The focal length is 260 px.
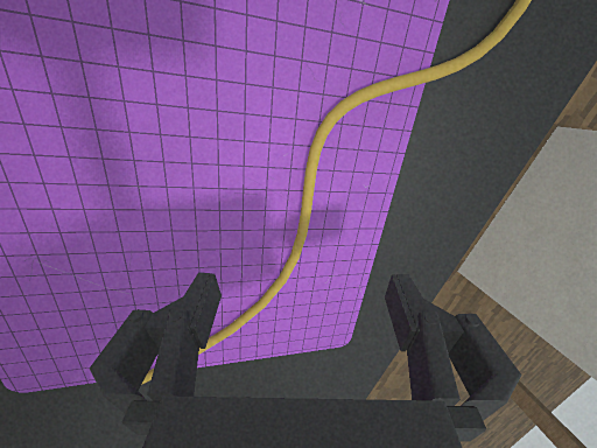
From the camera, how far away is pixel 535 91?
0.169 meters

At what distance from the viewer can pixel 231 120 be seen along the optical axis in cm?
13.3

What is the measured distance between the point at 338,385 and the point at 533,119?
291 mm

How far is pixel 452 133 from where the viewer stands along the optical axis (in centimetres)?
16.9

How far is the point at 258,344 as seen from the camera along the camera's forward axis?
0.705 feet

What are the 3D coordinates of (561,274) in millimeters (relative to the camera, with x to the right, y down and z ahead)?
(1117, 215, 1084)

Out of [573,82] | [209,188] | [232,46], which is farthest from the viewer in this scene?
[573,82]

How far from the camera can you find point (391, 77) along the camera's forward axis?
5.62 inches

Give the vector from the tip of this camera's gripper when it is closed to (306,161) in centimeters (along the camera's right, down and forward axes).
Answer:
(0.3, -6.6, 3.4)

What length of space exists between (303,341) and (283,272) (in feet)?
0.282

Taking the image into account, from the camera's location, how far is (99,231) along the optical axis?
14.3 centimetres

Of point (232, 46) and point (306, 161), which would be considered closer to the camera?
point (232, 46)

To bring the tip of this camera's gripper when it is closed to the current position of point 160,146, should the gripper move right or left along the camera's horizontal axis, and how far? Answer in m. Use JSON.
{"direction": "left", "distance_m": 0.073}

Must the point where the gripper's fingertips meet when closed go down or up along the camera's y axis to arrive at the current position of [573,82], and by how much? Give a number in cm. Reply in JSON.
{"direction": "up", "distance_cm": 12.5}

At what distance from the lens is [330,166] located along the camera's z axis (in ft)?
0.519

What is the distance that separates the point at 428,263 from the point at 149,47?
0.236 metres

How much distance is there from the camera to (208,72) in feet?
0.399

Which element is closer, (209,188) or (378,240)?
(209,188)

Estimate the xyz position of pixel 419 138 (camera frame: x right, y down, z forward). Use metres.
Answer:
(0.078, -0.055, 0.164)

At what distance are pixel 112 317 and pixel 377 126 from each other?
0.210 metres

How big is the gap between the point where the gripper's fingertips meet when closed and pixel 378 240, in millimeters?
97

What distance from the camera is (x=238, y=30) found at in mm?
117

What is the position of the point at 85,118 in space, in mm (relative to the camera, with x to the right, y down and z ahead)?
(-99, -49, 118)

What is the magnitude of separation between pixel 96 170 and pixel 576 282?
155.4cm

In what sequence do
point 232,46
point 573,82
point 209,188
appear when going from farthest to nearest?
1. point 573,82
2. point 209,188
3. point 232,46

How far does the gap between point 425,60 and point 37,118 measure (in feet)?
0.639
